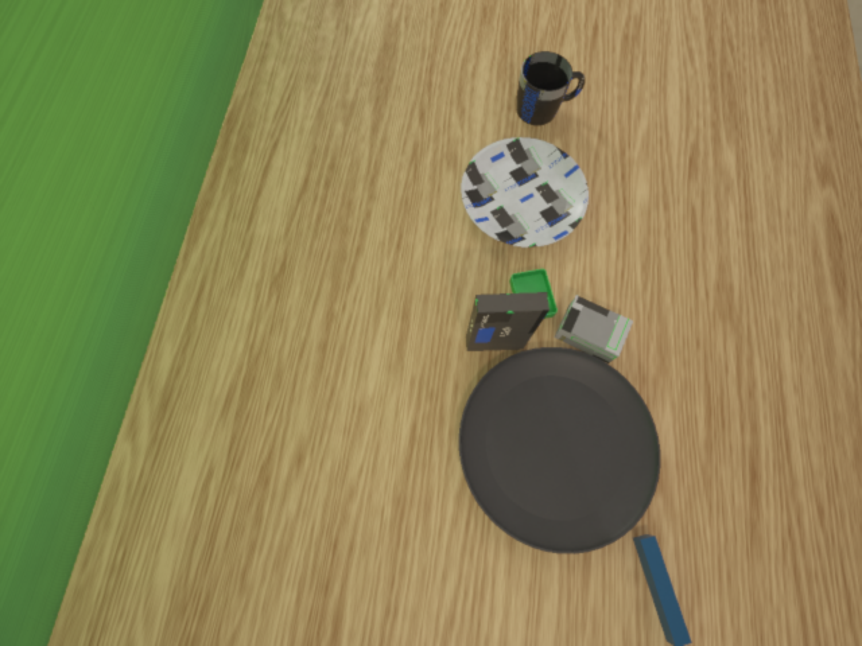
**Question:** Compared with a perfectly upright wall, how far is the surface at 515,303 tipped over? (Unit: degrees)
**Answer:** 89 deg

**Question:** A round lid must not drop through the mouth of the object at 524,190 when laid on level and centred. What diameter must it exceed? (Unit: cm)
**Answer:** 17.0 centimeters

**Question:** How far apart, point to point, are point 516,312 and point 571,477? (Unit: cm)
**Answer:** 22.6 centimeters

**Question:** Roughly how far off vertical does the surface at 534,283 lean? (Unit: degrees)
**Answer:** 89 deg

